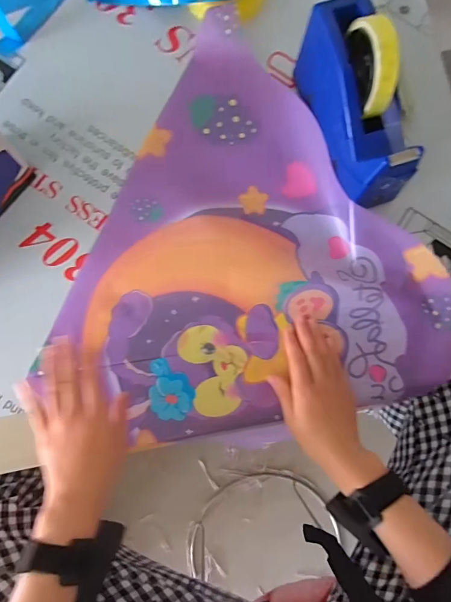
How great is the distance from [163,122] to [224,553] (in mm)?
876

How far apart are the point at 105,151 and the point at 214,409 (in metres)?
0.35

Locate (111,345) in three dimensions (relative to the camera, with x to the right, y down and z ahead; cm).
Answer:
(-13.5, 5.4, 42.7)

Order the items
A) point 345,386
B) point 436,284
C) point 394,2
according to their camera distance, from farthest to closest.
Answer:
point 394,2 → point 436,284 → point 345,386

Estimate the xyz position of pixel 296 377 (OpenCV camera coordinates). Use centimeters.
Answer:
(8.1, 8.8, 40.2)

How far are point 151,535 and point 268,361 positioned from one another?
24.33 inches

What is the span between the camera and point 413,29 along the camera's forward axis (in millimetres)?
542

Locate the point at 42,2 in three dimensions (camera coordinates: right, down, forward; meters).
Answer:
(-0.235, -0.379, 0.512)

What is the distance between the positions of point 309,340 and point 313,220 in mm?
155

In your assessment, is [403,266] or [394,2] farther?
[394,2]

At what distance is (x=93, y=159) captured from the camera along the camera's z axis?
481mm

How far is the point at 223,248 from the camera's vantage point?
17.81 inches

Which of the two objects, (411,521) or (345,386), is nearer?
(411,521)

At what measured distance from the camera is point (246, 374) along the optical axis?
1.410ft

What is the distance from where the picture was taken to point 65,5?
51.7cm

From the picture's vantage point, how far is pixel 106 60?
511 millimetres

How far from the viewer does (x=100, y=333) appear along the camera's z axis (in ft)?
1.40

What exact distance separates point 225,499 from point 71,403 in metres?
0.61

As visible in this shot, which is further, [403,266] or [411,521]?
[403,266]

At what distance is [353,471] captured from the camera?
34.8 cm

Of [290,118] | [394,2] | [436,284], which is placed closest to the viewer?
[436,284]

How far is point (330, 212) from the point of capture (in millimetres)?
464

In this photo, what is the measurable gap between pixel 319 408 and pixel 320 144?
0.33 m
